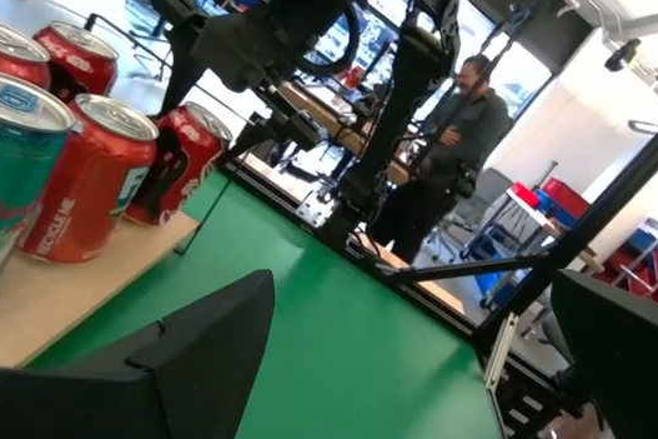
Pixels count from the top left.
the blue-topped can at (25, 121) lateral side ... left
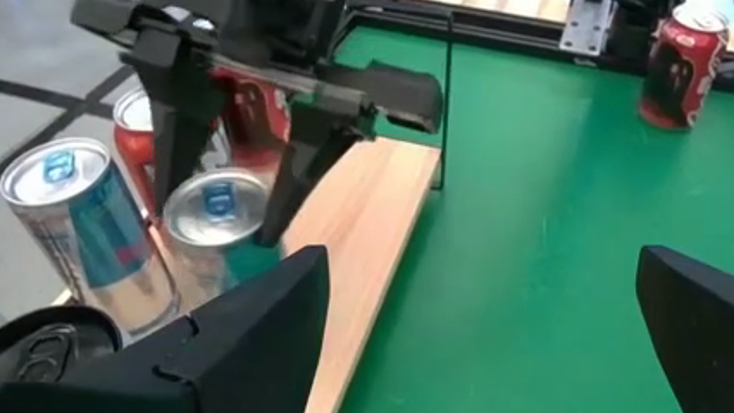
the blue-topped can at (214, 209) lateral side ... left
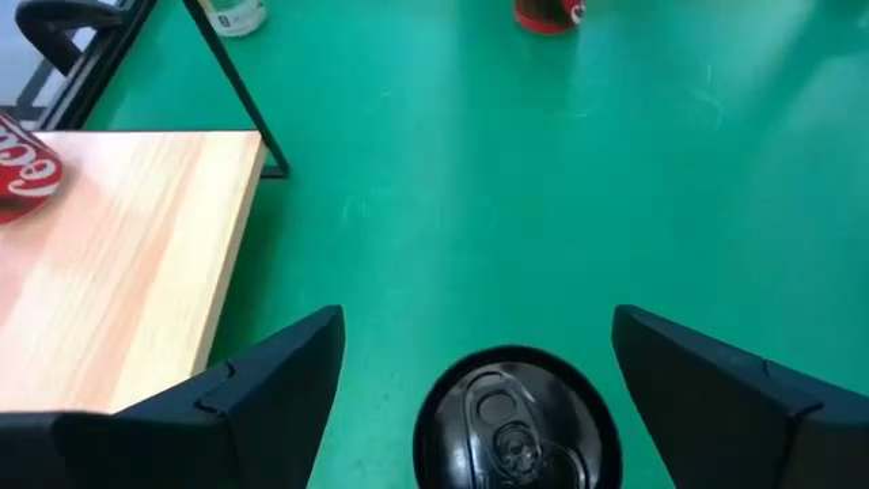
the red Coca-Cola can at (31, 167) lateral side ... left
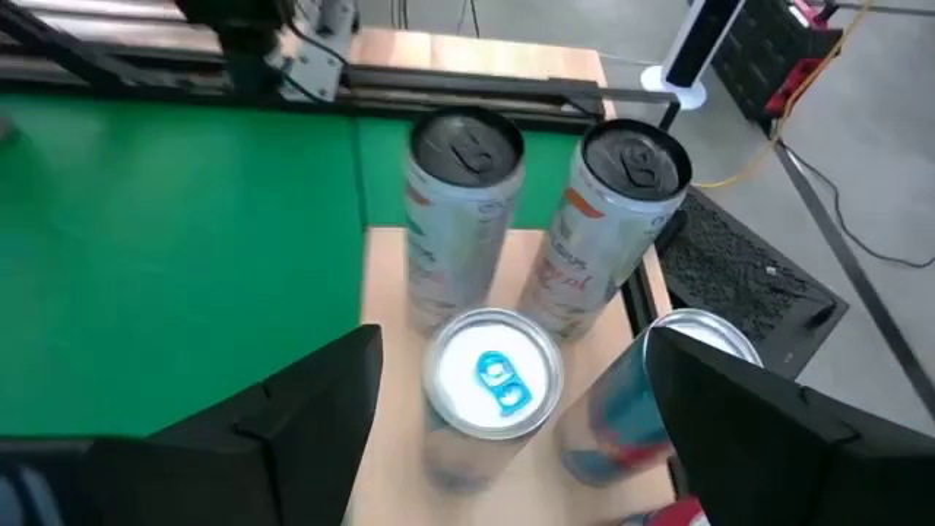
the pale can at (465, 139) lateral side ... left
